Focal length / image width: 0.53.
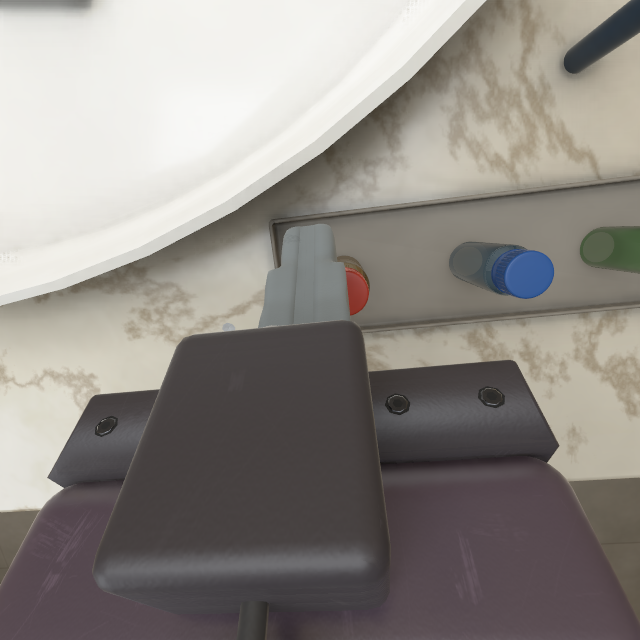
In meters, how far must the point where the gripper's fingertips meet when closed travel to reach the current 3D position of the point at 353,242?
0.108

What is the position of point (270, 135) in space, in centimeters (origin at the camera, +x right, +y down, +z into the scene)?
(-3.2, -12.1, 23.0)

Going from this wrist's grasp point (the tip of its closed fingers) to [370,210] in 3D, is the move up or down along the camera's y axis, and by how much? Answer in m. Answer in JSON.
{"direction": "up", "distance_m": 0.046}

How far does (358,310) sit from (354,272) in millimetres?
20

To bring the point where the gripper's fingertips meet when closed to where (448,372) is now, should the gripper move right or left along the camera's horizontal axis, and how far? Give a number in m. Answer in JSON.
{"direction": "right", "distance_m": 0.030}

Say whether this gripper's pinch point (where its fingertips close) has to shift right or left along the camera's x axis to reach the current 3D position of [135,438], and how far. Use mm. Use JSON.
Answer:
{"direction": "left", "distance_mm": 34}

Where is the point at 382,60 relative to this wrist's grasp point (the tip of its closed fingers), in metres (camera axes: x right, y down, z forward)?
(0.033, -0.094, 0.012)

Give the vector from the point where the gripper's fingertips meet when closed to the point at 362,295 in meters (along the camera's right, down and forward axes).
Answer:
(0.025, 0.017, 0.023)

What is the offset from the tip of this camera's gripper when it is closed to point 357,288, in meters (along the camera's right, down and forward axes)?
(0.022, 0.014, 0.022)

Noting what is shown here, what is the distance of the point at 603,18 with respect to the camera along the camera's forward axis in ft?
0.717

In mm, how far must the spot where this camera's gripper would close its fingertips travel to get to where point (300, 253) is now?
25

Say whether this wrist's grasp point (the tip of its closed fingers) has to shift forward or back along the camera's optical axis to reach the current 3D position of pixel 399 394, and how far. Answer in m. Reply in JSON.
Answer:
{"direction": "back", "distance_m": 0.085}

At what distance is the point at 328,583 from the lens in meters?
0.034

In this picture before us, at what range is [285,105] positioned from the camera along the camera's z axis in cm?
22.9

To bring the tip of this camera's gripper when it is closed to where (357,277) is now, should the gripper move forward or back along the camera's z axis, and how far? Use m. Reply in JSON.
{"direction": "forward", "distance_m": 0.021}

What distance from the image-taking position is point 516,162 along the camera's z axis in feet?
0.791

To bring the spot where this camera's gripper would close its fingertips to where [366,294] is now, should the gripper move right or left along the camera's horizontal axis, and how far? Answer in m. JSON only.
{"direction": "right", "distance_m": 0.027}

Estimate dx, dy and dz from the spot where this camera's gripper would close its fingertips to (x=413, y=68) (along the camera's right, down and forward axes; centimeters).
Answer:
(4.5, -8.2, 0.0)
